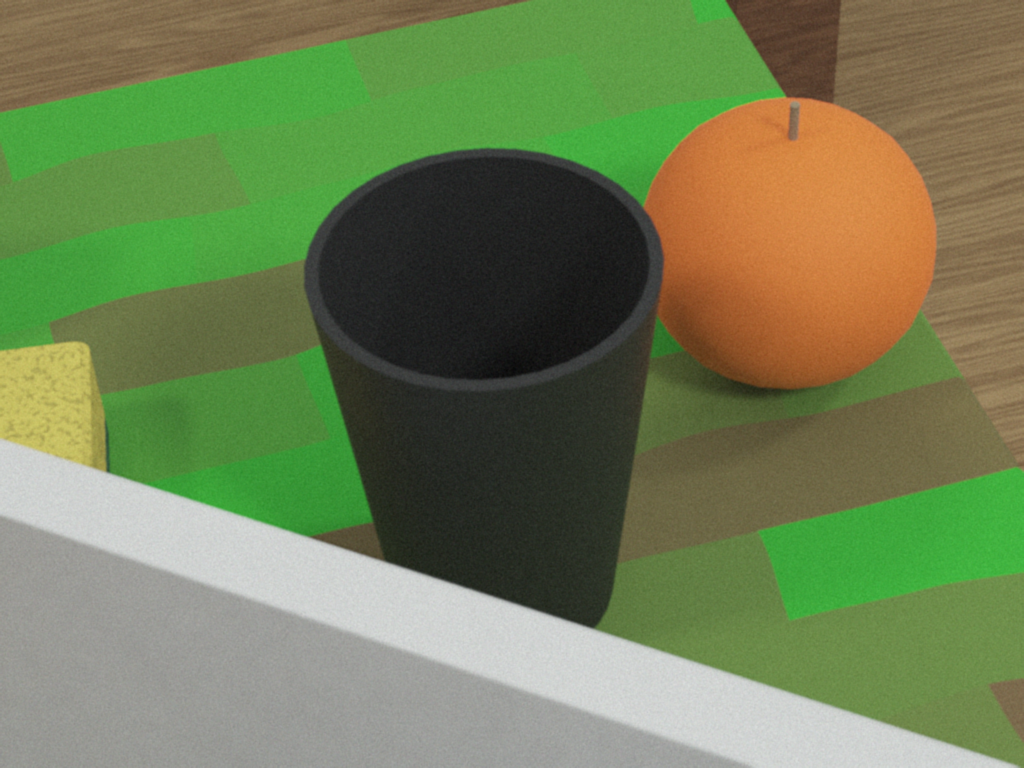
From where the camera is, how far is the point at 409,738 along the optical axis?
33.2 centimetres

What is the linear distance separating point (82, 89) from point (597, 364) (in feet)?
4.815

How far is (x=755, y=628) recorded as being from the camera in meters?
0.533

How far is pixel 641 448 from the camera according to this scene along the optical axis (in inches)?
22.60

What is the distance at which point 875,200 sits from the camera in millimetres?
544

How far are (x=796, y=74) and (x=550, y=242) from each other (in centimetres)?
118.4

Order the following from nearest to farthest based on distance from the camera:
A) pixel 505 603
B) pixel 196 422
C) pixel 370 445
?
pixel 505 603 → pixel 370 445 → pixel 196 422

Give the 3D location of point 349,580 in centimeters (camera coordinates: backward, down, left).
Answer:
(-32.6, 2.8, 2.3)

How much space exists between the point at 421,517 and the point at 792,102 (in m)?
0.140

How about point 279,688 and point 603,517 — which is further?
point 603,517

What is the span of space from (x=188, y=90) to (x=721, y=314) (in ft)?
0.695

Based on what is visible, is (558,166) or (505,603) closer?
(505,603)

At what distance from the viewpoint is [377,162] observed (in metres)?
0.657

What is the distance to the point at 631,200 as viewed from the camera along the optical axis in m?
0.485

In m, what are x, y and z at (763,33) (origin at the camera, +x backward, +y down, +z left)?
(-1.624, -0.248, -0.178)

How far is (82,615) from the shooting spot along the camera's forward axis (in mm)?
347

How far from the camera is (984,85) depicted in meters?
1.814
